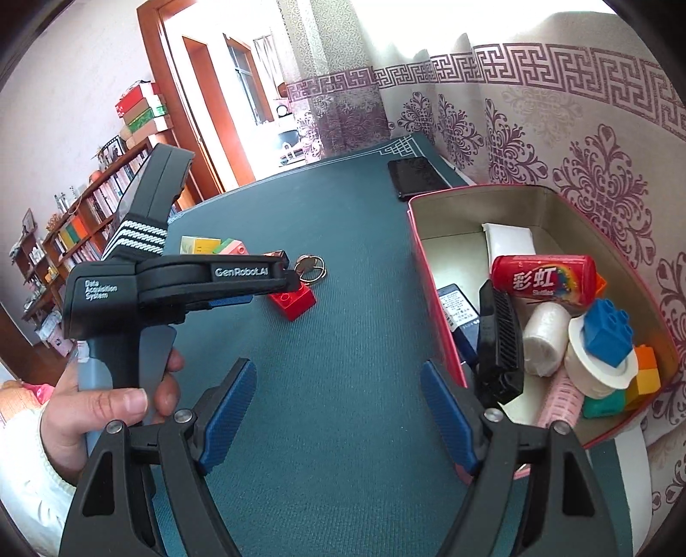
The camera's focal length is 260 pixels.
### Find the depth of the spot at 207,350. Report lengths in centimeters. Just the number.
25.0

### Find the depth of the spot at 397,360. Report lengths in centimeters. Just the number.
19.3

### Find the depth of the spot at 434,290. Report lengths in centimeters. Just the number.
15.4

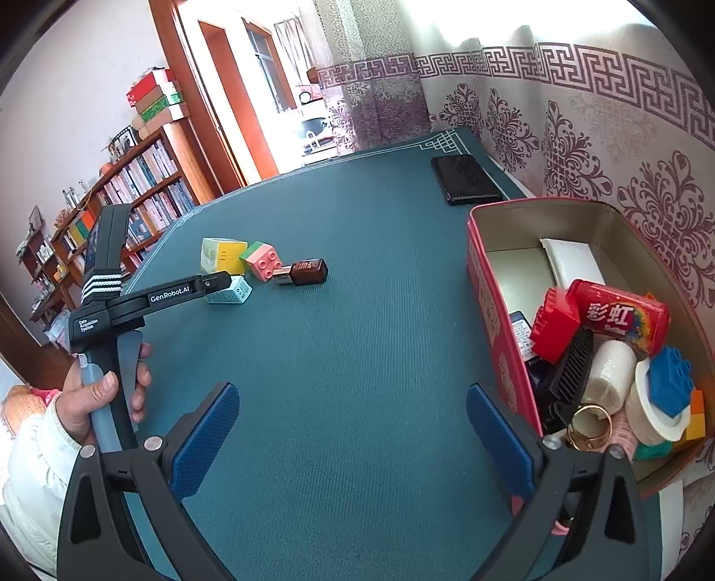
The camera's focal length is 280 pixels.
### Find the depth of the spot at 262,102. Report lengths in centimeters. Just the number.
200.2

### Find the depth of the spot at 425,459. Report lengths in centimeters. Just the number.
15.1

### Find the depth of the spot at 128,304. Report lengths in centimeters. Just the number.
15.1

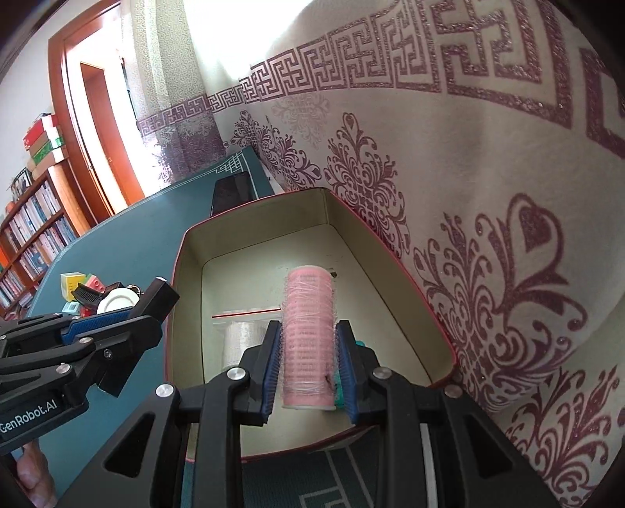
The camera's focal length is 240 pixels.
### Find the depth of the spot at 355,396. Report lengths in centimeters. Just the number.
7.1

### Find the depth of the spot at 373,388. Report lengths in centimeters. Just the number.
7.5

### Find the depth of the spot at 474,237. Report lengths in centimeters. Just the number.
7.3

